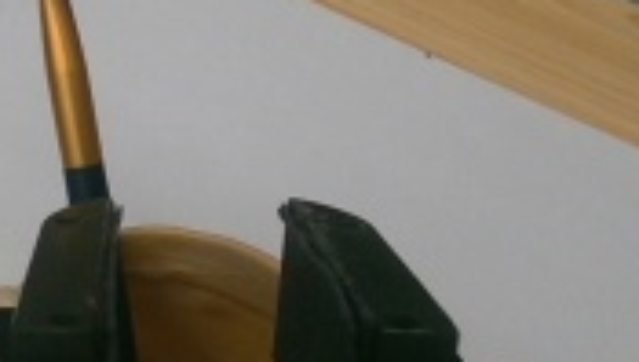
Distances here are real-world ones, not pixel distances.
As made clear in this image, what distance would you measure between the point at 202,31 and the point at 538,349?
161 millimetres

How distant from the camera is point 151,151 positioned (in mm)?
262

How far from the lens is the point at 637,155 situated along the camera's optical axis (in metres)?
0.288

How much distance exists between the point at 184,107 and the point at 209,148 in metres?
0.020

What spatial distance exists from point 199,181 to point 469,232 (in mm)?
85

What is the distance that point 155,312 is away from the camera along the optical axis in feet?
0.529

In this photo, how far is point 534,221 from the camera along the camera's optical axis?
266mm

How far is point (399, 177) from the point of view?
10.61 inches

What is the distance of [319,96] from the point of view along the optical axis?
0.945ft

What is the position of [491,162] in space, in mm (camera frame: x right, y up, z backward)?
(54, 5, -279)

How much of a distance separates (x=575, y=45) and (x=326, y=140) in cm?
12.9

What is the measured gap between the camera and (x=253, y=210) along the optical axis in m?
0.253

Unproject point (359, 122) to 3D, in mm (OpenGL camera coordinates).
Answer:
(12, 19, -283)

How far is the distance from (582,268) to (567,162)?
0.041 meters

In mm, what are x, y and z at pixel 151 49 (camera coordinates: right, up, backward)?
(-62, 49, -293)

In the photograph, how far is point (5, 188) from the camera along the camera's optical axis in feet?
0.802

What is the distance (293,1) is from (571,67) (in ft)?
0.367

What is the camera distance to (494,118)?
291mm
